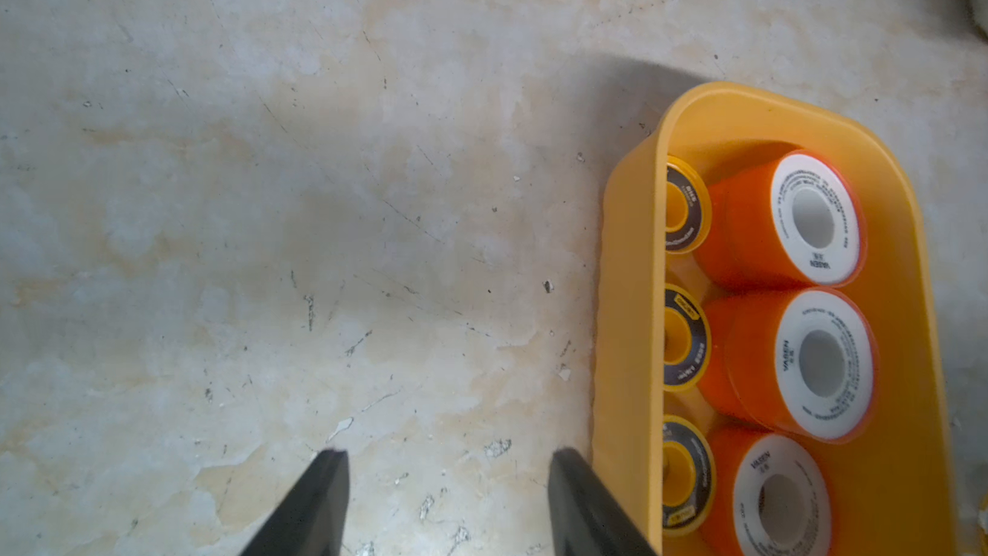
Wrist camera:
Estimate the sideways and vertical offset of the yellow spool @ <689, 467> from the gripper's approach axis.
120mm right, then 105mm down
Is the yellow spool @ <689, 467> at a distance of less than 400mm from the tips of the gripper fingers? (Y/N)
Y
